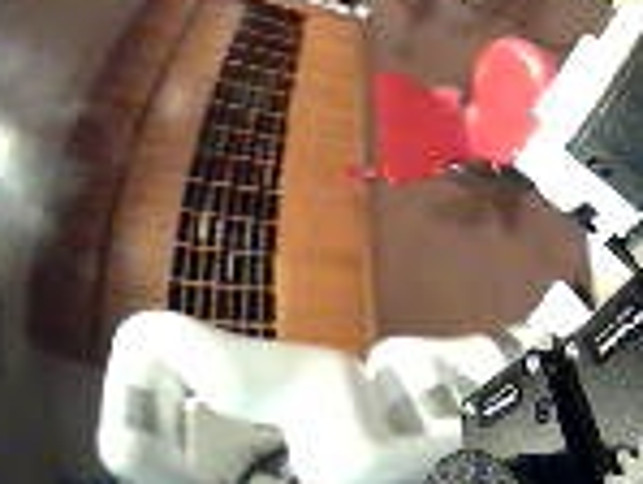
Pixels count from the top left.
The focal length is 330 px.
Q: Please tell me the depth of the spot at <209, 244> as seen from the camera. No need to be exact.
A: Roughly 3.1 m from the viewpoint.
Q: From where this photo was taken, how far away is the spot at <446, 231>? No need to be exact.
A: Estimated at 2.1 m.
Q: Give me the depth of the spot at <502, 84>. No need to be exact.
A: It's 0.9 m away.
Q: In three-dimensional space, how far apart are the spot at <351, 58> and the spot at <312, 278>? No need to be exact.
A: Just about 2.6 m.
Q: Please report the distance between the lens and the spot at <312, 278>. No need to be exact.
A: It's roughly 3.2 m from the lens.
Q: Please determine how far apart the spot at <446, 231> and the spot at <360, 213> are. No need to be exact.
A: That's roughly 1.5 m.
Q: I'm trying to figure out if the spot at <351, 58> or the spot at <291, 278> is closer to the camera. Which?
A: The spot at <291, 278>.
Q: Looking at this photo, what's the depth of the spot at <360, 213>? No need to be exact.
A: I'd estimate 3.4 m.
